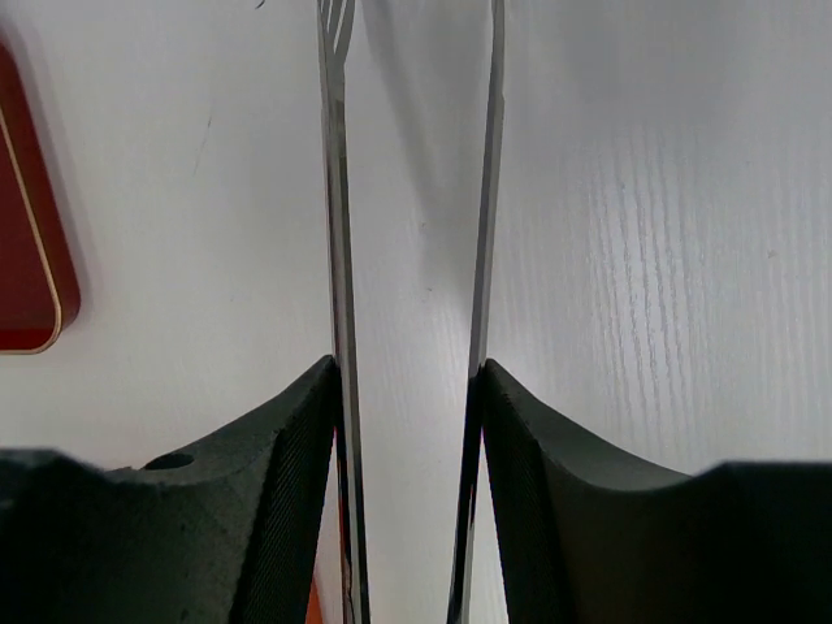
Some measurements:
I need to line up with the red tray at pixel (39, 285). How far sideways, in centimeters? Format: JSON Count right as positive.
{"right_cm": -21}
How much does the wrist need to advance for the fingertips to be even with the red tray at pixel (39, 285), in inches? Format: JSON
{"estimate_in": 4}
